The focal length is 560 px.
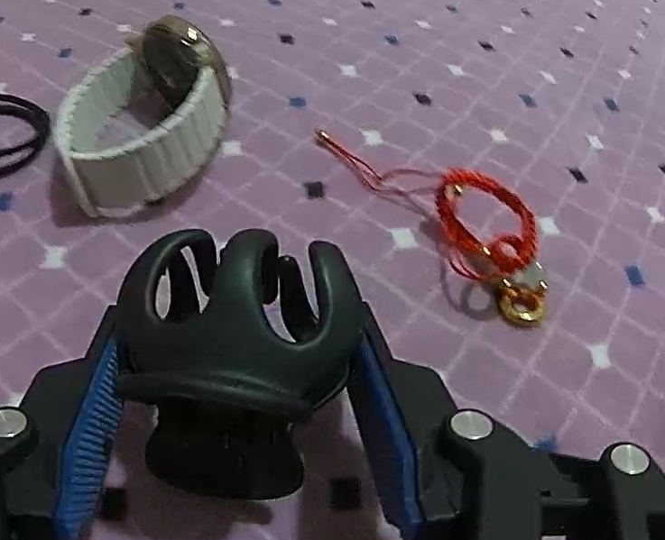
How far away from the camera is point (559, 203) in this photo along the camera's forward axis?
0.19m

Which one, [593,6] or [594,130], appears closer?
[594,130]

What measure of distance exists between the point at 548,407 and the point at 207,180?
0.421ft

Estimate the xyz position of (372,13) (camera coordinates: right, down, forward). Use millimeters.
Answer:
(25, -136, 279)

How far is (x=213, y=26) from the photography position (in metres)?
0.25

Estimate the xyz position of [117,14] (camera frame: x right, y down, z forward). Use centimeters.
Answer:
(-11.1, -13.4, 25.6)

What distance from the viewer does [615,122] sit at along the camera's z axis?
9.15 inches

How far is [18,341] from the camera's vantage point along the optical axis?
0.13 m

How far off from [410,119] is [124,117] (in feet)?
0.37

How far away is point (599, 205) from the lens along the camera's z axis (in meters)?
0.19

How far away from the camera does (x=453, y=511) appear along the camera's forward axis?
0.07 m

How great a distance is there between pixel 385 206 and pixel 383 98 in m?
0.07

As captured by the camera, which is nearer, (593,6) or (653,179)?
(653,179)

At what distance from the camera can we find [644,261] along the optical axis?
0.18m

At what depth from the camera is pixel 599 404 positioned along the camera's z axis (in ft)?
0.46

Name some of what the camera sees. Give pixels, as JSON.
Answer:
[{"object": "white-strap watch", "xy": [141, 131]}, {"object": "red string bracelet", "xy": [488, 216]}]

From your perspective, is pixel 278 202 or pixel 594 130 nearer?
pixel 278 202
